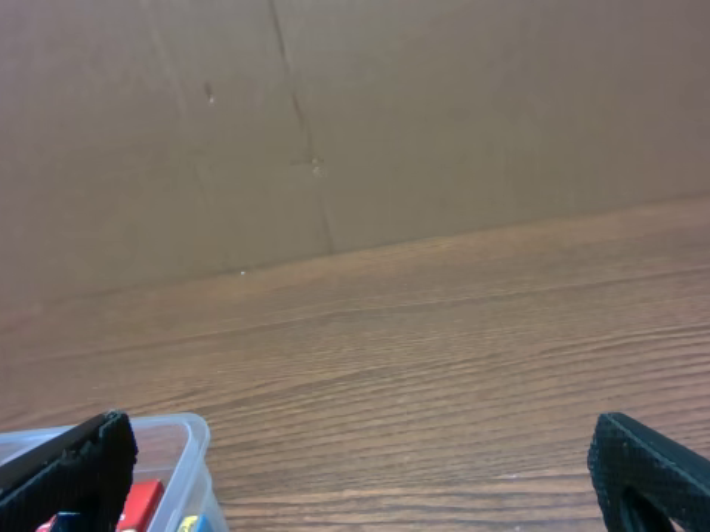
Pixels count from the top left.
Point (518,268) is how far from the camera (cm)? 51.7 cm
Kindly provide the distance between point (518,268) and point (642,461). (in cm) 46.0 cm
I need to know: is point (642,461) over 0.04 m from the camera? Yes
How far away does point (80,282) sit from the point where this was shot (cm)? 69.8 cm
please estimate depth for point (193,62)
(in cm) 55.6 cm
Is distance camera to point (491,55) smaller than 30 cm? No
